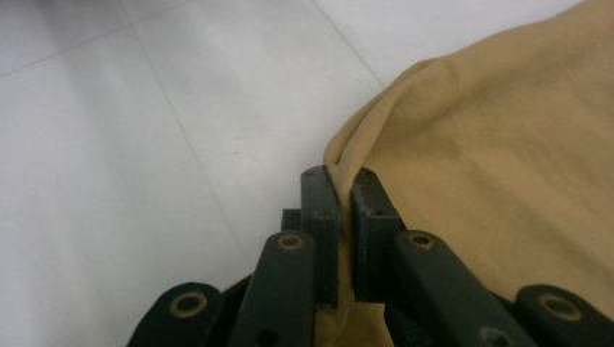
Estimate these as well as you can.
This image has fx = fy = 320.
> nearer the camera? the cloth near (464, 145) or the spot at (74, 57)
the cloth near (464, 145)
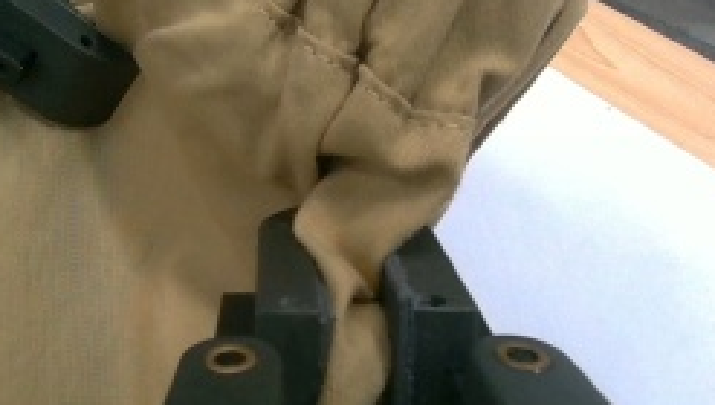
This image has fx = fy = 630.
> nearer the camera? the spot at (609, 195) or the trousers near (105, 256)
the trousers near (105, 256)
